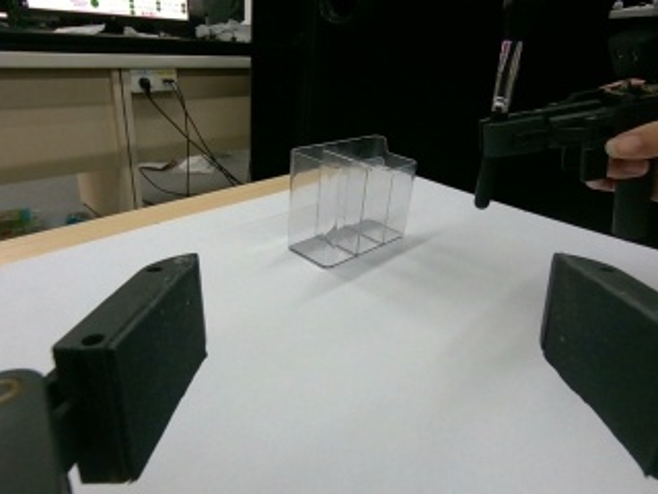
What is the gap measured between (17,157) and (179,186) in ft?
2.445

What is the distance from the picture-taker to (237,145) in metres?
1.945

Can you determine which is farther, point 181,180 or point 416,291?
point 181,180

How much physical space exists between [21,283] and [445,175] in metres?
1.022

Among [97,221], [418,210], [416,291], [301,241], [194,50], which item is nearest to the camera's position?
[416,291]

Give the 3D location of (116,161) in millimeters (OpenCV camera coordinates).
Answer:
(-779, -314, 1649)

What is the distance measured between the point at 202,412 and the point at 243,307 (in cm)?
11.1

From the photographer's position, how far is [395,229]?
0.486 meters

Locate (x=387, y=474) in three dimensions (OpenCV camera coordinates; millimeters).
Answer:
(32, 122, 238)

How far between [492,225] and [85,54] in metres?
1.331

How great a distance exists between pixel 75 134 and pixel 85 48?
0.302m

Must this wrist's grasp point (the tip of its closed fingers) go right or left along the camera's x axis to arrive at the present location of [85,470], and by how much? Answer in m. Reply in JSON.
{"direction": "left", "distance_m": 0.048}

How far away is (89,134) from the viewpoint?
1541 mm

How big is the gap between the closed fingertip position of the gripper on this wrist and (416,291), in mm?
305

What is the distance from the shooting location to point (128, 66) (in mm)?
1457

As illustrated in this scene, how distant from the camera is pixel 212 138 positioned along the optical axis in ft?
6.092

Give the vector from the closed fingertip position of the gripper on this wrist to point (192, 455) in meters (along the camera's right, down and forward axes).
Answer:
(-0.085, 0.104, 0.126)

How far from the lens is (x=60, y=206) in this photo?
6.598 ft

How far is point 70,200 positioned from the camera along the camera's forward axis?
6.832 ft

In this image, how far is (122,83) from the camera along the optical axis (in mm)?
1537

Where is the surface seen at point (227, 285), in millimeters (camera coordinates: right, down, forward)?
(-89, 33, 392)

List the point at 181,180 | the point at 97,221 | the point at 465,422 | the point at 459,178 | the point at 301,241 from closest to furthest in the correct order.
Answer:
the point at 465,422, the point at 301,241, the point at 97,221, the point at 459,178, the point at 181,180

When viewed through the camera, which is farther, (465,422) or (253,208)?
(253,208)

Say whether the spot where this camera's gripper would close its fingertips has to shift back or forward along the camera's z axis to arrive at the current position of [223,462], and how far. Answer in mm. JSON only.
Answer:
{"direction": "forward", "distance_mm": 124}

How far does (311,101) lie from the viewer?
4.735ft

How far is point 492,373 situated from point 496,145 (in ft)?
0.535

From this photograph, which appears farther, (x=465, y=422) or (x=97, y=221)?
(x=97, y=221)
